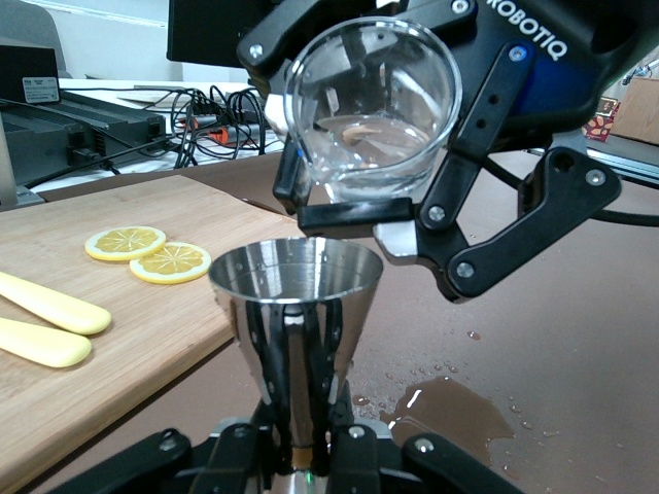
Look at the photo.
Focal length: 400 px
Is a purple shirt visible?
no
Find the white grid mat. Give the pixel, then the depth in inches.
I don't see a white grid mat.
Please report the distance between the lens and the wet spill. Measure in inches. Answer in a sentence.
The photo places the wet spill at a depth of 10.1 in.
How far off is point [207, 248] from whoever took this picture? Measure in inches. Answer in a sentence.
Seen from the camera, point [207, 248] lies at a depth of 13.5 in.
